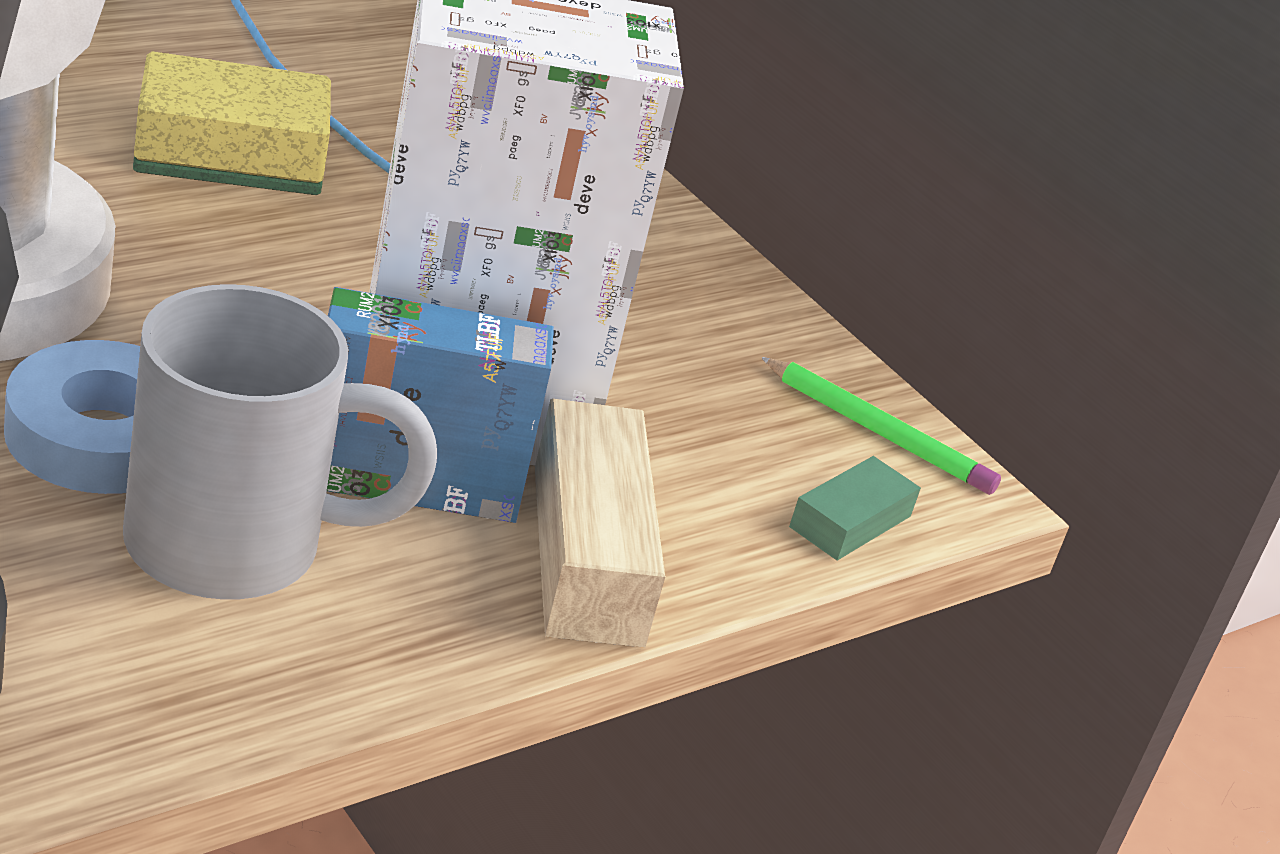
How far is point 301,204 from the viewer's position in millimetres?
990

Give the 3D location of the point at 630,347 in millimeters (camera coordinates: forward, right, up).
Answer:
(952, -4, 35)

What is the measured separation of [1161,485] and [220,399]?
504 millimetres

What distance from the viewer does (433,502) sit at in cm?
82.7

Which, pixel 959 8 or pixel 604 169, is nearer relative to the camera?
pixel 604 169

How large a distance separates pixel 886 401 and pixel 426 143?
275mm

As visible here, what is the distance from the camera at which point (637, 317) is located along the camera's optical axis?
0.973m

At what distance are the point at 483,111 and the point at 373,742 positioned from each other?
8.87 inches

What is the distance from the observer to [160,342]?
0.756m

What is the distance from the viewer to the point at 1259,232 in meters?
0.960

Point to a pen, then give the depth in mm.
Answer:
(886, 425), 930 mm

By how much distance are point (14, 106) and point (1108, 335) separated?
1.707ft

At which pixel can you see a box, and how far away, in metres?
(457, 392), 0.798 metres

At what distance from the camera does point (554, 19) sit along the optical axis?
31.19 inches

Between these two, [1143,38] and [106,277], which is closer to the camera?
[106,277]

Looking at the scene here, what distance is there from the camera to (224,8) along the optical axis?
1.132m

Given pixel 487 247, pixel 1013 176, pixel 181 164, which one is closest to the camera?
pixel 487 247

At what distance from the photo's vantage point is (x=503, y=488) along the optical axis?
823 millimetres

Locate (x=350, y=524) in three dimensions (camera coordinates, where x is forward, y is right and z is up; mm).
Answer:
(782, -104, -35)
